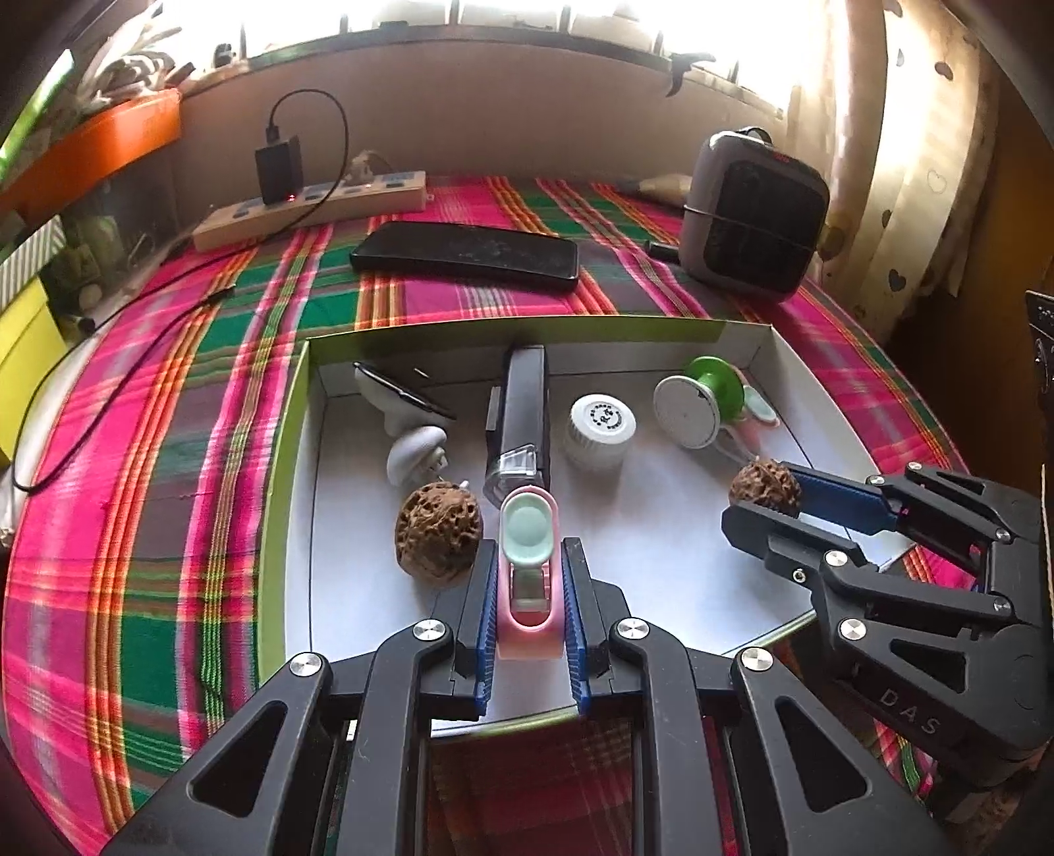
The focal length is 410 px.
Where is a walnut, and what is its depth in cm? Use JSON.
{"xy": [441, 521], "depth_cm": 11.2}
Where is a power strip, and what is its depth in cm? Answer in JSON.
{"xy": [396, 191], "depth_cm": 30.9}
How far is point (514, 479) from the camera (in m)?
0.127
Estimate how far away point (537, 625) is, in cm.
9.7
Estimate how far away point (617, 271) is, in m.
0.281
